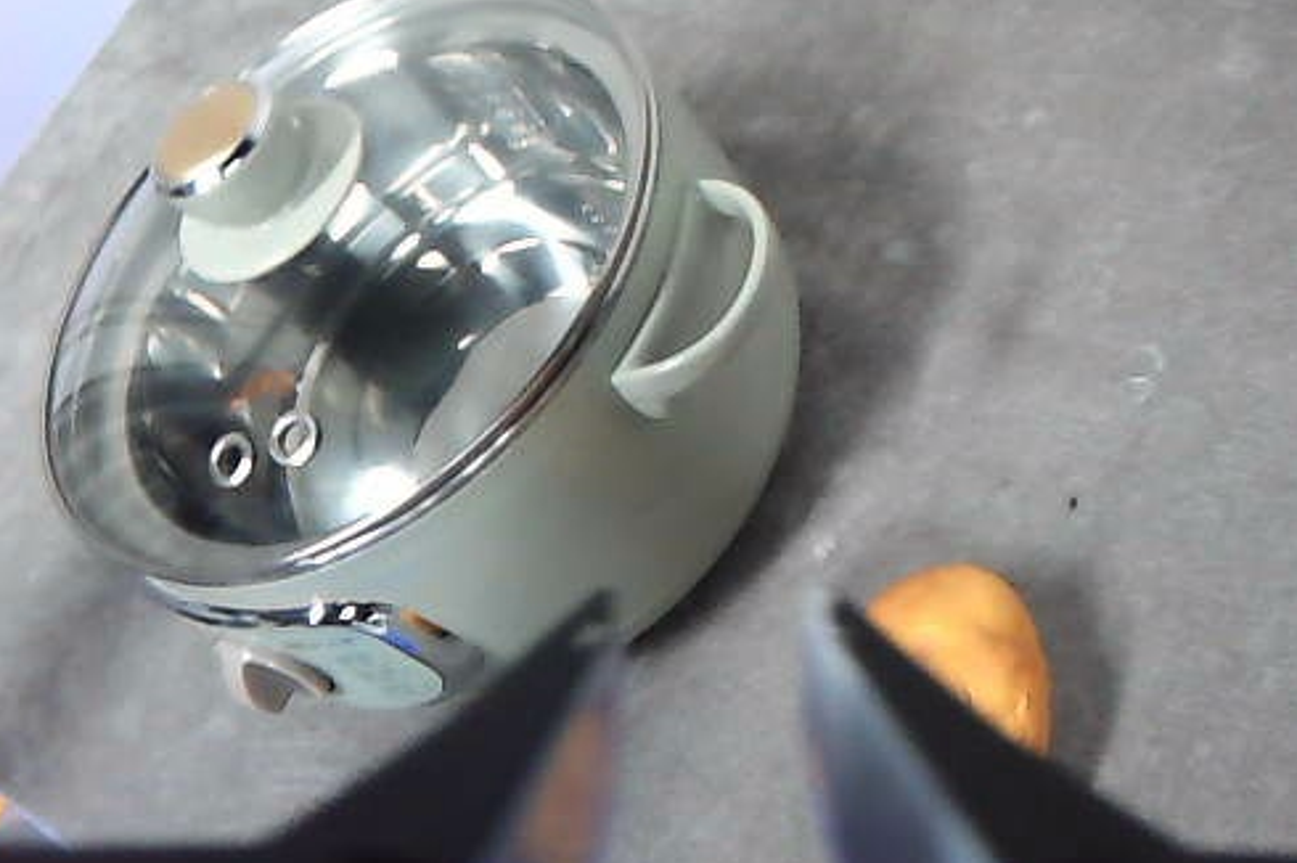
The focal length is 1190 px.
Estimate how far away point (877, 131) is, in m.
0.508
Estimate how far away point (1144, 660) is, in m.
0.359
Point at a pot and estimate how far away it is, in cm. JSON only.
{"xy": [422, 366], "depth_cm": 51.3}
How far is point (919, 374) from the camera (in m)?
0.441
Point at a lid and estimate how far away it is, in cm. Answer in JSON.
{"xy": [363, 252], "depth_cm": 49.3}
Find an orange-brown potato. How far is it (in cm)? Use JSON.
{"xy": [956, 618], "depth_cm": 33.4}
